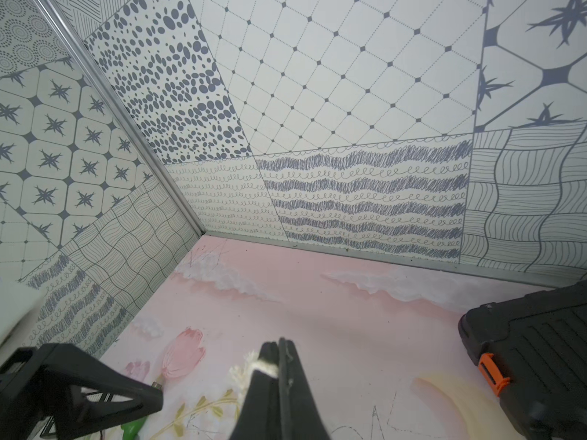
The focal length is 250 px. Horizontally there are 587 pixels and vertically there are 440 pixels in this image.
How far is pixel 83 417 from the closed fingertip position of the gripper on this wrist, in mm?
189

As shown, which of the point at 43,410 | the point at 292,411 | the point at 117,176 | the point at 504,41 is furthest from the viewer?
the point at 117,176

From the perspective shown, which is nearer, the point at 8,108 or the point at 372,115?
the point at 372,115

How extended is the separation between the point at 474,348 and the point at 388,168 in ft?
0.943

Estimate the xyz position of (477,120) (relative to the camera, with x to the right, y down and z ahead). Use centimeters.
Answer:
(25.9, -13.2, 36.8)

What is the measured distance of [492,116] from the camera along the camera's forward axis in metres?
0.358

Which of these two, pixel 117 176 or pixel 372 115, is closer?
pixel 372 115

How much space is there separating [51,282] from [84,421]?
59.8 cm

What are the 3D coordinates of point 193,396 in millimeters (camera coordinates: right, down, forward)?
(-204, 330, 487)

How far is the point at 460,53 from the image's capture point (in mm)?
327

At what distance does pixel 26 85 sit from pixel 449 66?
83.8 cm

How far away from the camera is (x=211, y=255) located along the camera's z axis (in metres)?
0.798

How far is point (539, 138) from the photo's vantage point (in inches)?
13.97

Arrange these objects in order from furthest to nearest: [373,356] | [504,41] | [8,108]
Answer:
[8,108] > [373,356] > [504,41]

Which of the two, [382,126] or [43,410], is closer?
[43,410]

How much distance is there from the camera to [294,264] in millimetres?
659

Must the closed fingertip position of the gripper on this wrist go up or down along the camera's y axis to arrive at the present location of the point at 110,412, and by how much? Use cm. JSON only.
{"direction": "down", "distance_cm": 8.4}

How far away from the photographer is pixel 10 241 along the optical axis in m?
0.501

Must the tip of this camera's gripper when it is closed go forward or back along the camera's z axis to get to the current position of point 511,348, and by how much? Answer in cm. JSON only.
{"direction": "forward", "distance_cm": 24.5}

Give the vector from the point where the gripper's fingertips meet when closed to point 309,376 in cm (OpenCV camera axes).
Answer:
(3.4, 21.6, 35.9)

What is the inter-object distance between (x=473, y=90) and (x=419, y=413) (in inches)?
16.98

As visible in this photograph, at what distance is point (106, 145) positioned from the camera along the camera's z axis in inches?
25.88

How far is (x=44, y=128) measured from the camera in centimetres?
53.9

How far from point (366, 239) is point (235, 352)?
38.2 cm

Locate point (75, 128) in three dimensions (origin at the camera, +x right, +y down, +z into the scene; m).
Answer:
(-0.568, -0.221, 0.590)

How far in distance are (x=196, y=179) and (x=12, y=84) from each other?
1.432ft

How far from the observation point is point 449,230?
50.3 cm
